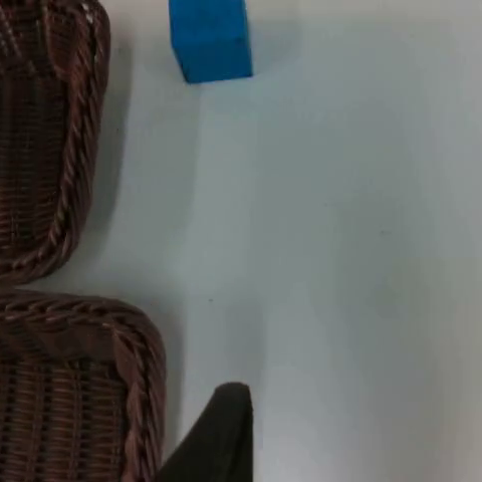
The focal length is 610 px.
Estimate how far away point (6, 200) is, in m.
0.422
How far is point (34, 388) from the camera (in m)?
0.384
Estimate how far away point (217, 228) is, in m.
0.421
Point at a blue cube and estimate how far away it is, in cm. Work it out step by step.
Position in the image: (211, 39)
Edges: (172, 42), (248, 36)
Size in the image = √((248 − 172)² + (42 − 36)²) = 76 px
Real size ≈ 5.1 cm
Distance from the camera = focal length × real size ÷ size in the image = 610 × 5.1 ÷ 76 = 40.9 cm
